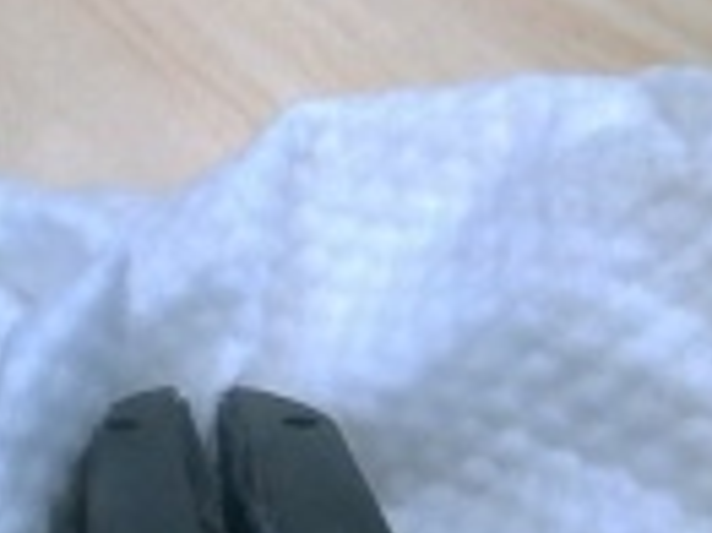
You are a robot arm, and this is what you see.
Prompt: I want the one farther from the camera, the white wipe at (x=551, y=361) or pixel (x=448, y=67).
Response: Pixel (x=448, y=67).

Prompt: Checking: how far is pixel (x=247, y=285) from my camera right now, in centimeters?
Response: 9.7 centimetres.

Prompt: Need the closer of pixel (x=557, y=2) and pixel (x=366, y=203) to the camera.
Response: Pixel (x=366, y=203).

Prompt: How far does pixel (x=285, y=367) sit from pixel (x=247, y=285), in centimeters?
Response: 0.7 centimetres.

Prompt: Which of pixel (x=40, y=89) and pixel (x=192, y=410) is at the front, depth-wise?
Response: Pixel (x=192, y=410).

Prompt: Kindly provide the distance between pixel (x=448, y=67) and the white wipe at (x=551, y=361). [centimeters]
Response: 5.5 centimetres.

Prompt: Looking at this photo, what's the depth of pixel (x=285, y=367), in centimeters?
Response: 9.5 centimetres.

